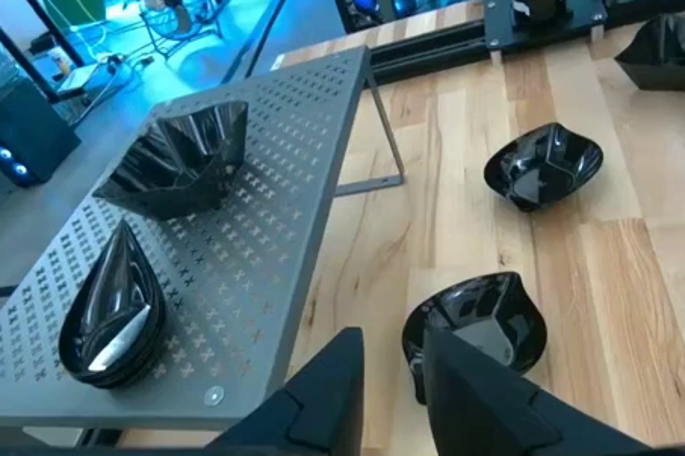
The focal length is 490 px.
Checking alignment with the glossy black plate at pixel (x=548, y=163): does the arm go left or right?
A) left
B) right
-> B
